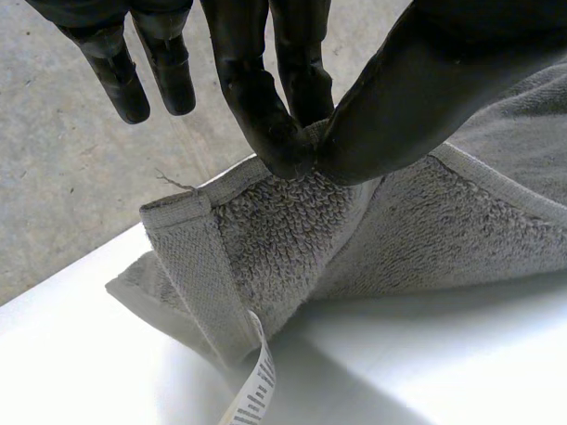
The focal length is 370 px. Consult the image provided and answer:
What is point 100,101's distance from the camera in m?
0.584

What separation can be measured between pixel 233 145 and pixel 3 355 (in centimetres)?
48.1

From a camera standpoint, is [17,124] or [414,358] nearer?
[414,358]

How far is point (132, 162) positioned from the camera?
621 millimetres

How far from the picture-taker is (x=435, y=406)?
180mm

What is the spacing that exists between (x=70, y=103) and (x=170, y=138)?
0.520 feet

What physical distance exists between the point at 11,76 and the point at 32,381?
1.384ft

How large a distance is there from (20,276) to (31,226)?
0.076 meters

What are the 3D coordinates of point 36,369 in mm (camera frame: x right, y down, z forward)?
(-242, 154, 355)

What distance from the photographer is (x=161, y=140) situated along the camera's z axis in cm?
64.3

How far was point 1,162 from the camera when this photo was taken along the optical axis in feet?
1.719

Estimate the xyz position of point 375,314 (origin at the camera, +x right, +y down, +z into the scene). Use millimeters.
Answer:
(61, 67, 239)

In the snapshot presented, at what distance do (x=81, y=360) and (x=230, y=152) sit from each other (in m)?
0.467

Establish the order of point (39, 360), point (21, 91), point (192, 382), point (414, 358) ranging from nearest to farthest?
point (414, 358), point (192, 382), point (39, 360), point (21, 91)

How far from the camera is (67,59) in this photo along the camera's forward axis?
55.2 centimetres

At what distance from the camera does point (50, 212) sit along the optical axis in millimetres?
564

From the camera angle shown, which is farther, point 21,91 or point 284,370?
point 21,91

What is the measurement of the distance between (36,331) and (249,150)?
468 mm

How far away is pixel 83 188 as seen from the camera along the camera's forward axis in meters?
0.585

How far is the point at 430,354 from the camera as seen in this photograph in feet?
0.675

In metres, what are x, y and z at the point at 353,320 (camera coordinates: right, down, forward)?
(0.047, 0.073, 0.244)

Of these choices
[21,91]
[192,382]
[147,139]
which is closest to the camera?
[192,382]

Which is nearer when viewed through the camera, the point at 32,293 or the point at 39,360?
the point at 39,360
